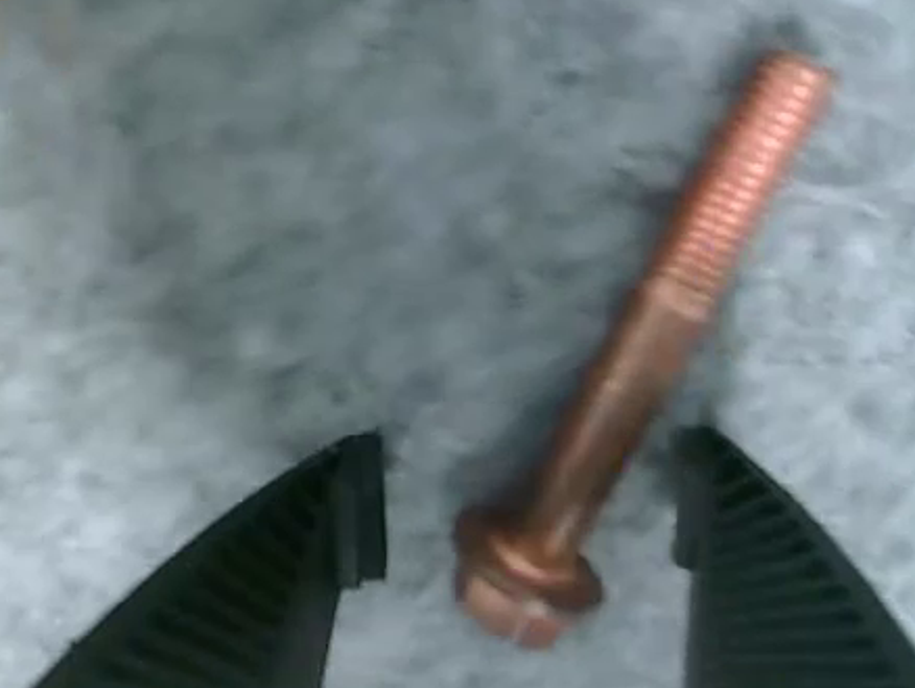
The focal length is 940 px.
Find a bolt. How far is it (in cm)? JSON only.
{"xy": [652, 325], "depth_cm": 10.9}
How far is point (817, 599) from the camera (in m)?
0.092
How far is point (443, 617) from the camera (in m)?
0.132
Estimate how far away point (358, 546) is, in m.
0.113
